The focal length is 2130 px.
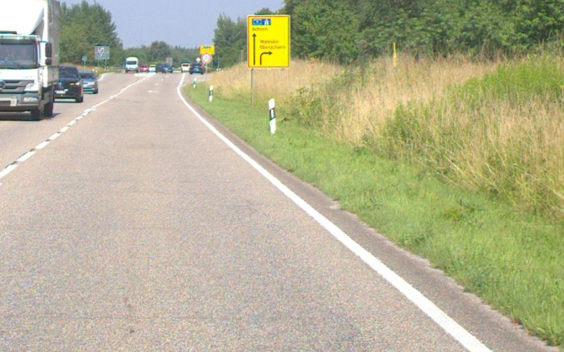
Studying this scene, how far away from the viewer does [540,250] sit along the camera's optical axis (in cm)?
1758

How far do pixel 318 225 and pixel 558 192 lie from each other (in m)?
3.43

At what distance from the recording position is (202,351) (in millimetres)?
11662

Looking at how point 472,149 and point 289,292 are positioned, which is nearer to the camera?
point 289,292

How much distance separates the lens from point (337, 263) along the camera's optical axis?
1679 cm

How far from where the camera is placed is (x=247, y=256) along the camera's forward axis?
17.3 m

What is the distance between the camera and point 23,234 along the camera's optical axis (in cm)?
1909

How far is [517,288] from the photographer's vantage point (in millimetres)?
14374

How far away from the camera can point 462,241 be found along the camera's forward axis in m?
17.7

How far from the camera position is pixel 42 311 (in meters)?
13.4

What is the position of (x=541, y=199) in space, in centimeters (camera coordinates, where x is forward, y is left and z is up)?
(2395, -289, -26)

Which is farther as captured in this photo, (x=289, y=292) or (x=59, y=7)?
(x=59, y=7)

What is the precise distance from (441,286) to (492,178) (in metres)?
11.1

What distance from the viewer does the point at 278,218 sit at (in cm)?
2176

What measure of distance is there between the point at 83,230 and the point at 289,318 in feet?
22.6

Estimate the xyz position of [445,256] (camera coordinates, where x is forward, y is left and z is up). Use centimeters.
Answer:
(1746, -133, -65)

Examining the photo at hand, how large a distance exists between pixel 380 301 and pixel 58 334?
281 cm

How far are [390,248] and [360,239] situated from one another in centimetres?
58

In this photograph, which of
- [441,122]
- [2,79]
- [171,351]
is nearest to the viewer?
[171,351]

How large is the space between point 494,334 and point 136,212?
10.1 meters

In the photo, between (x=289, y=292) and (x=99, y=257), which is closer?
(x=289, y=292)

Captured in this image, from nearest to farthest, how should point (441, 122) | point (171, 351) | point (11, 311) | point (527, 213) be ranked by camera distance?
1. point (171, 351)
2. point (11, 311)
3. point (527, 213)
4. point (441, 122)

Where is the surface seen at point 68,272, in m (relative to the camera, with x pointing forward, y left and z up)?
(15.88, 1.59, -0.72)
